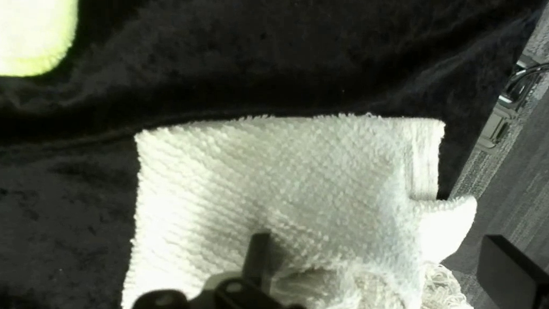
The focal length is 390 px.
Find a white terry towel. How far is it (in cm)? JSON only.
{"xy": [325, 180], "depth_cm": 16.7}
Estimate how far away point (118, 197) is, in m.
0.195
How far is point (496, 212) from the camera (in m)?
1.319
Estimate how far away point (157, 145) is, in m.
0.162
